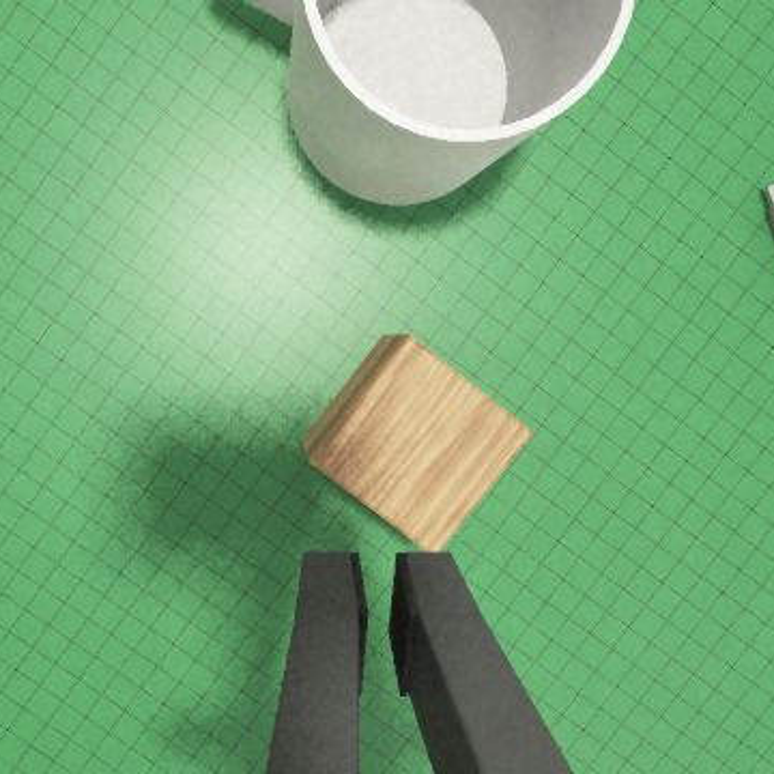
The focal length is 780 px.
Operator: Determine whether the cube at (413, 439) is positioned to the right of the gripper in the frame.
Robot: Yep.
Operator: Tell me whether the mug at (435, 82) is left or right of the end effector. Tell me briefly.
Robot: To grasp the mug at (435, 82), the jaws have to slide right.
Operator: Looking at this frame, how far are the fingertips from the point at (33, 448)? Use centimeters. No need to be exact. Tell me briefly.
Robot: From the end effector fingertips to the point at (33, 448) it is 20 cm.
Operator: hmm, the point at (80, 177)... left of my hand or right? Tell me briefly.
Robot: In this image, the point at (80, 177) sits on the gripper's left.
